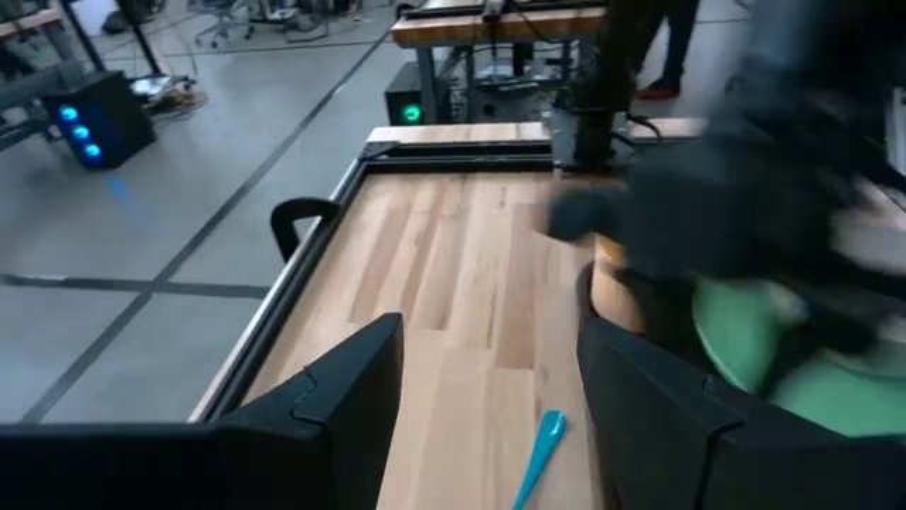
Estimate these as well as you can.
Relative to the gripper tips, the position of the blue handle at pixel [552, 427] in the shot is lower.
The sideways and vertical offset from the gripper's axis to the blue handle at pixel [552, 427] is 7.1 centimetres to the right and 21.0 centimetres down.
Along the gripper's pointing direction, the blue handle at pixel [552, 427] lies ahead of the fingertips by 21.9 centimetres.
